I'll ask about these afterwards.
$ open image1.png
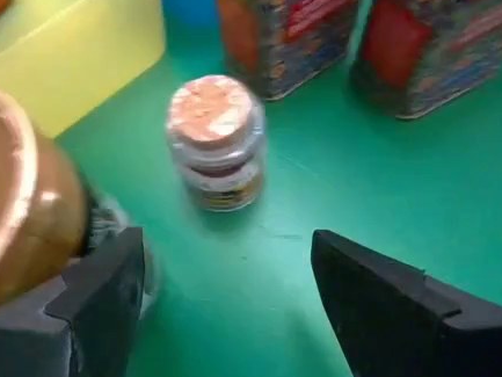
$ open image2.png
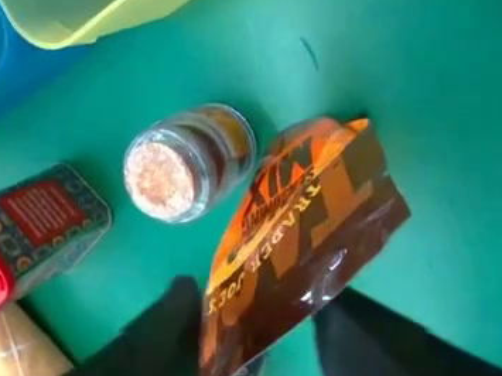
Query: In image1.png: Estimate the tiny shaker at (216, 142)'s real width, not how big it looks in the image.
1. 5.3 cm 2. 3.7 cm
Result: 2. 3.7 cm
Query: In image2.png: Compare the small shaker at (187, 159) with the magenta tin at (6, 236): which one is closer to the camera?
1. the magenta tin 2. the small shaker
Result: 2. the small shaker
